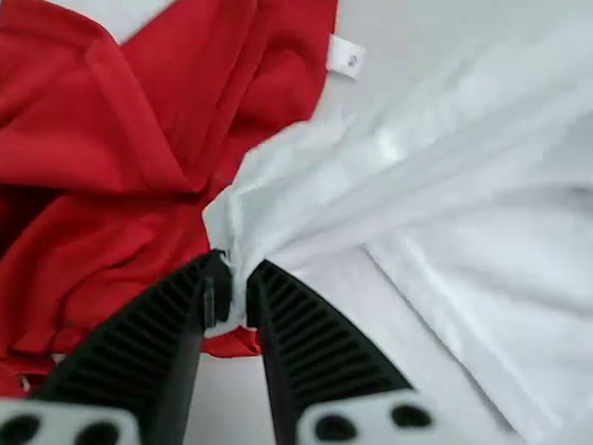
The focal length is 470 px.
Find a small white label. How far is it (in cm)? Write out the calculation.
Location: (344, 57)
Edges: (329, 52), (363, 62)
Size in the image = sqrt((363 - 329)^2 + (62 - 52)^2) = 35 px
Actual size: about 1.6 cm
Distance from the camera = focal length * actual size / size in the image = 470 * 1.6 / 35 = 21.5 cm
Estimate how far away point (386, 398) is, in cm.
7.8
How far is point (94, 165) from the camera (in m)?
0.217
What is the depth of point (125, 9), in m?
0.228
